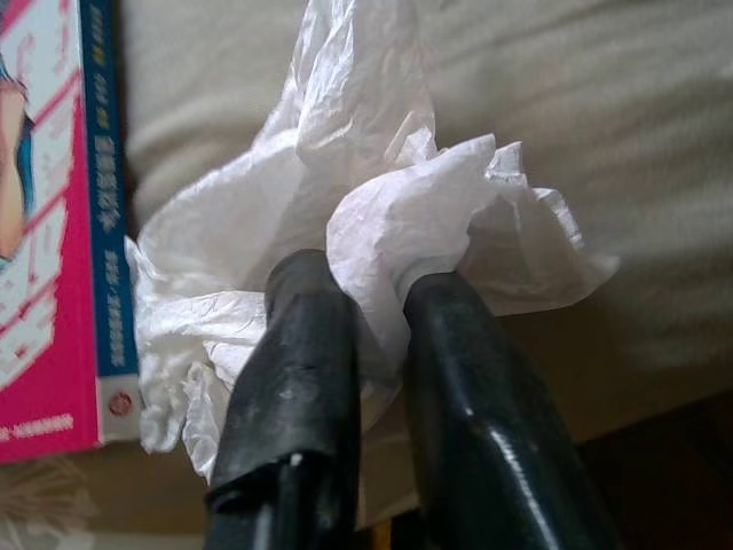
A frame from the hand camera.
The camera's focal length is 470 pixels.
| the spot at <577, 143> vs the tissue at <378, 246> nearer | The tissue at <378, 246>. |
| the spot at <600, 232> or the spot at <160, 110> farther away | The spot at <160, 110>. |
| additional distance the spot at <45, 46> beyond the spot at <674, 23> | 5.6 cm. |
